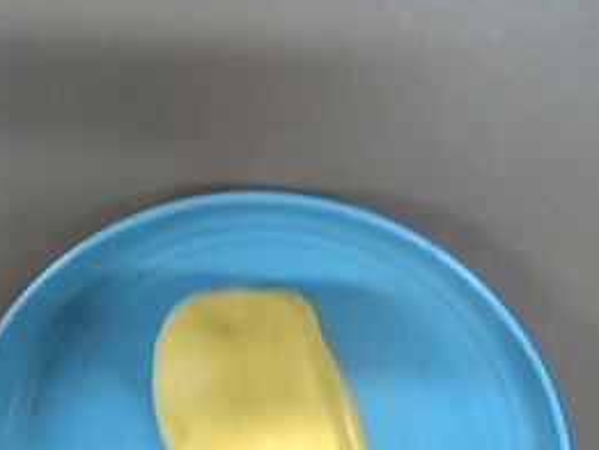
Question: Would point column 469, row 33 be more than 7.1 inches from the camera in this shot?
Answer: Yep.

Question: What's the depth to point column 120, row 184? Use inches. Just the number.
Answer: 11.7

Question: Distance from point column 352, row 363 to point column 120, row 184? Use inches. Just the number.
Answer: 3.8

